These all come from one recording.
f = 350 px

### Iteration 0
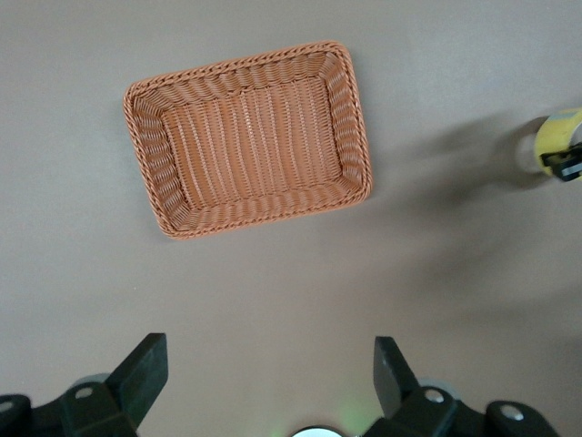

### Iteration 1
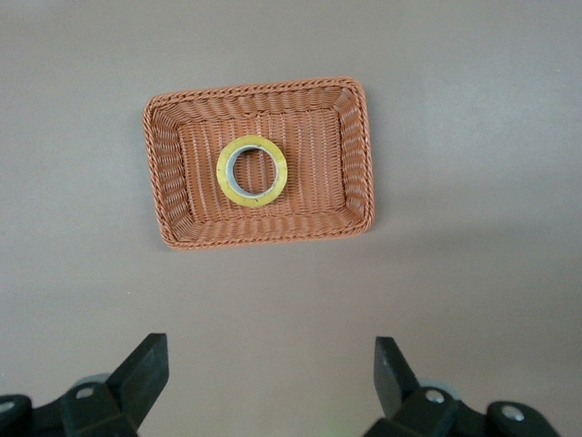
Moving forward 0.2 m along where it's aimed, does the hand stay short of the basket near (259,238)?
yes

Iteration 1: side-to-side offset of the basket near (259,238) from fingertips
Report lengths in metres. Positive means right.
-0.045

